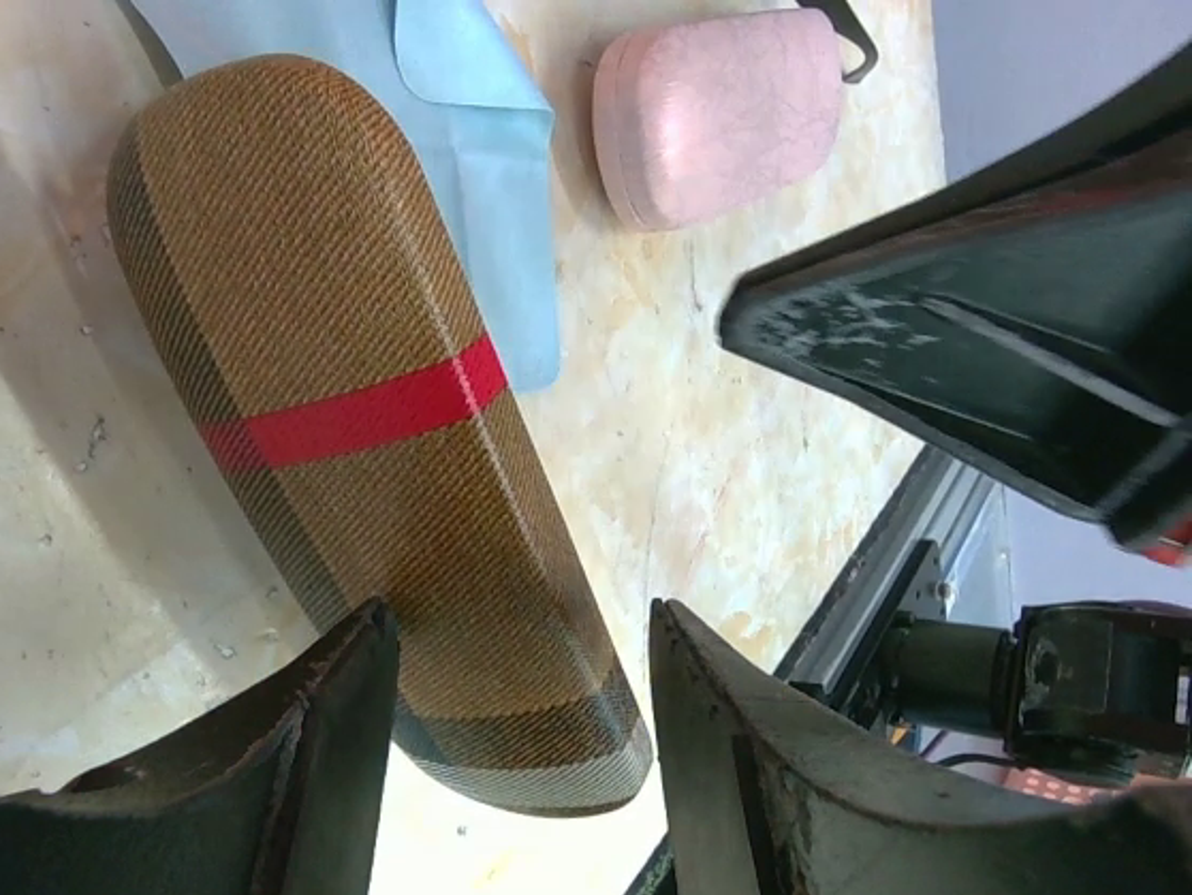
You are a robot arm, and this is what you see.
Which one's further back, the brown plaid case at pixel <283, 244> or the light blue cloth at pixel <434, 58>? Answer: Probably the light blue cloth.
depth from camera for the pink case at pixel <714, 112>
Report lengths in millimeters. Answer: Close to 257 millimeters.
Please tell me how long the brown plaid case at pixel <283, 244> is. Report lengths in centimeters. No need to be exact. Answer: It measures roughly 14 centimeters.
